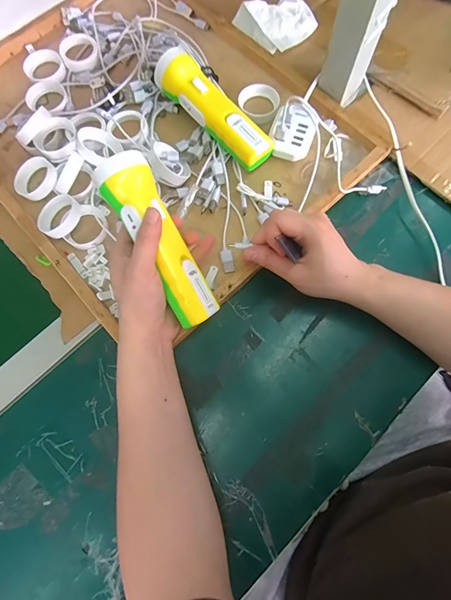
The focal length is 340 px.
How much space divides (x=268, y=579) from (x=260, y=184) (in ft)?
1.521

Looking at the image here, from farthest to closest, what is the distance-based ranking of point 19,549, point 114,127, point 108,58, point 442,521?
1. point 108,58
2. point 114,127
3. point 19,549
4. point 442,521

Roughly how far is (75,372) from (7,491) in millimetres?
129

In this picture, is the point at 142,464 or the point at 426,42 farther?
the point at 426,42

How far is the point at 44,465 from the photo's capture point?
13.74 inches

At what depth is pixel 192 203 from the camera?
0.419m

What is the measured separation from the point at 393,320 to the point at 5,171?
49.7 centimetres

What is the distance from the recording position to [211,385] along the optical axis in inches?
14.63

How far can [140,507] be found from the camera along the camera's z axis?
0.912ft

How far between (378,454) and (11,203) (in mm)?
551

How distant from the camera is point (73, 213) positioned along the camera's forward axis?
40.3 centimetres

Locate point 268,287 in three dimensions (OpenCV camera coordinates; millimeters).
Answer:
(51, -15, 402)

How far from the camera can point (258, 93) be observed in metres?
0.459

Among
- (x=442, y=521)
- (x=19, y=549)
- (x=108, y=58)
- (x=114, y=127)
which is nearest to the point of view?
(x=442, y=521)

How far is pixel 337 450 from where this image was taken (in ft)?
1.154

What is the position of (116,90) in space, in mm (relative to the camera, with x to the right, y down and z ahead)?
(-146, -282, 462)

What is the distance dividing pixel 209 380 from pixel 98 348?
13.0 cm

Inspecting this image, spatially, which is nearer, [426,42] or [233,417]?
[233,417]

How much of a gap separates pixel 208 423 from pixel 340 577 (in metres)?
0.175

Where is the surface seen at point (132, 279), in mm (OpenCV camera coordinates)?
(-81, -17, 298)

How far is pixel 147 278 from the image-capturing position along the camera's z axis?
302 mm

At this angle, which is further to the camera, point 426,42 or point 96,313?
point 426,42

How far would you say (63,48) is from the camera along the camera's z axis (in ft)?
1.559
